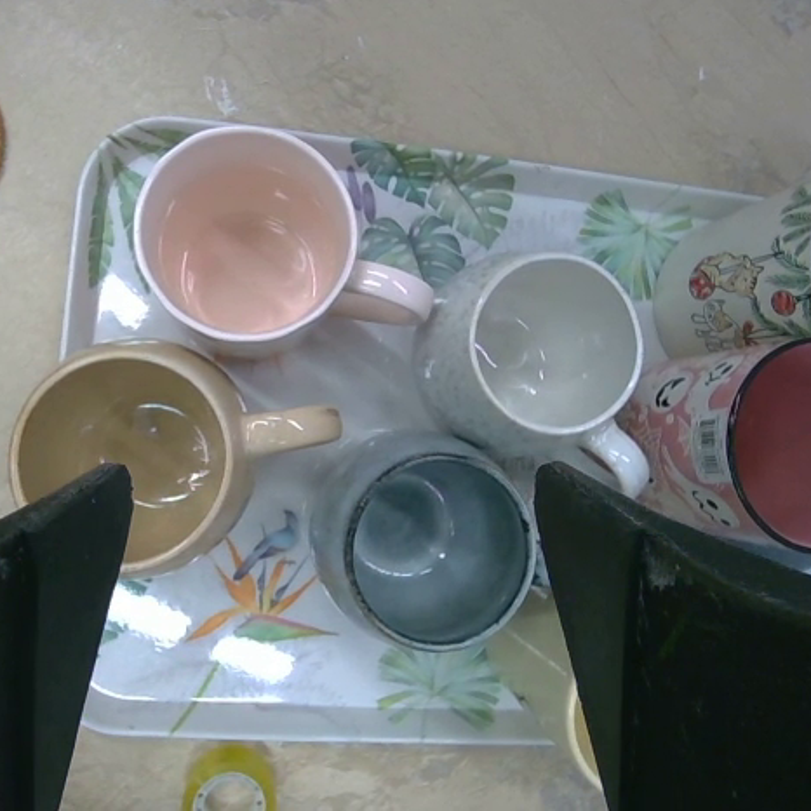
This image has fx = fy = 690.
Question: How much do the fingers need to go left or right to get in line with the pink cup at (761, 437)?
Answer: 21.4 centimetres right

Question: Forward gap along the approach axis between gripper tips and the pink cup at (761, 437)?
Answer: 11.7 centimetres

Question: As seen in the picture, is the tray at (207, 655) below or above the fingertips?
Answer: below

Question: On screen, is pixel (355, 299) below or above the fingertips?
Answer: above

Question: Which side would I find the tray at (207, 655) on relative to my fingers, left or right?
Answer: left

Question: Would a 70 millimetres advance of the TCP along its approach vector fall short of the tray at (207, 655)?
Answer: no

